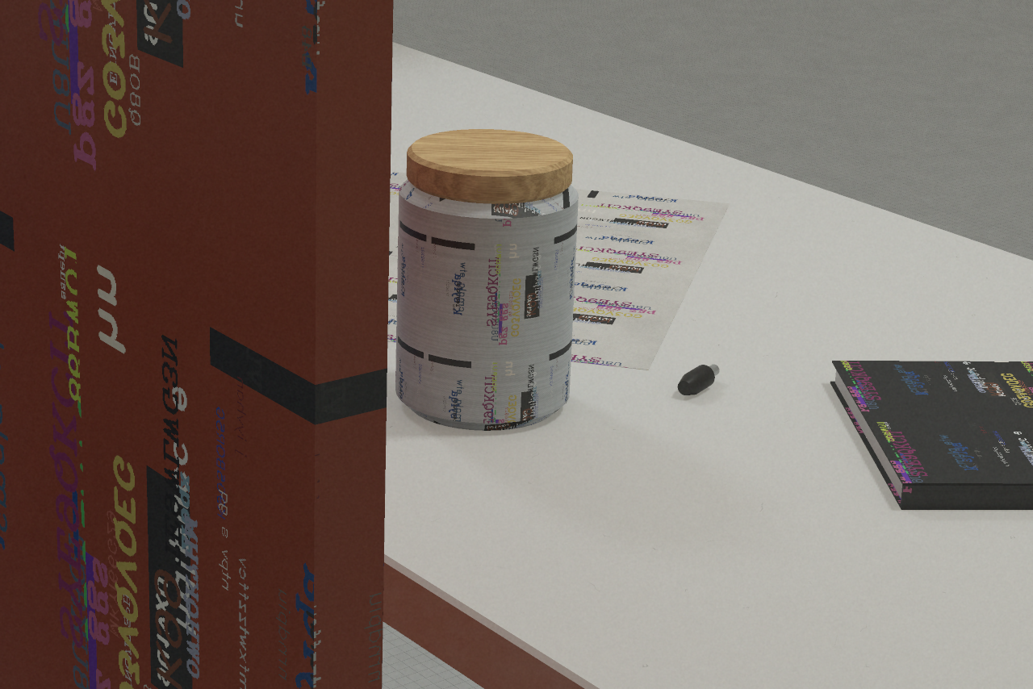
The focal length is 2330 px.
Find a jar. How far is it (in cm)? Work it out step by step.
Position in the image: (486, 278)
Endpoints: (483, 430), (490, 129)
Size in the image = sqrt((490 - 483)^2 + (430 - 129)^2) = 301 px
True size ≈ 13.8 cm
Distance from the camera = focal length * true size / size in the image = 2330 * 13.8 / 301 = 106.8 cm
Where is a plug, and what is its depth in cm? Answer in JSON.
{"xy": [697, 379], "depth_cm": 109.9}
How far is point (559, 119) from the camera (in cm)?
158.2
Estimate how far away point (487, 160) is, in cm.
102.7
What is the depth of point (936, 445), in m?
1.024
